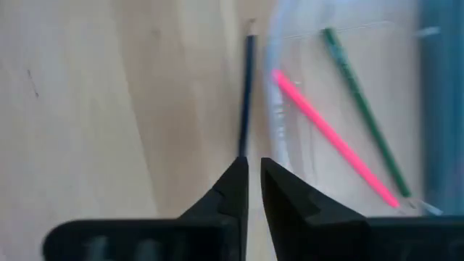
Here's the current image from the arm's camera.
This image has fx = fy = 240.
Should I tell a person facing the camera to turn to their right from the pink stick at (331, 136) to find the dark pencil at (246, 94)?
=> yes
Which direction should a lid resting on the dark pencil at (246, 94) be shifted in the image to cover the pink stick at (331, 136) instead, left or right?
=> right
